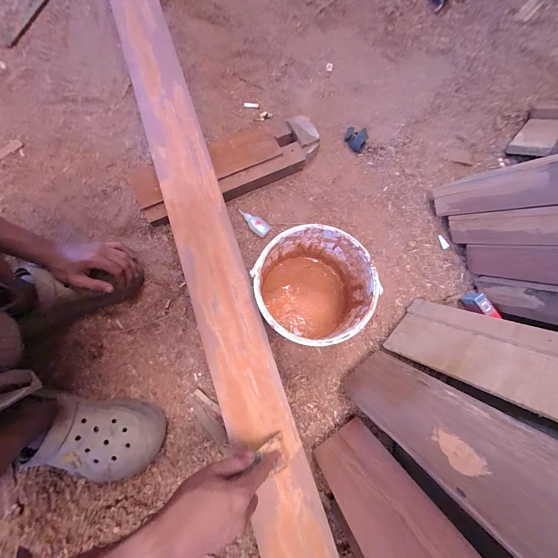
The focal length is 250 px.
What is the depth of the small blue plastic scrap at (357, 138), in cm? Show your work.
Edges: (354, 127), (354, 152)
Physical span ~ 6.2 cm
Span in the image = 152 - 127 = 25 px
Distance = focal length * physical span / span in the image = 250 * 6.2 / 25 = 62.0 cm
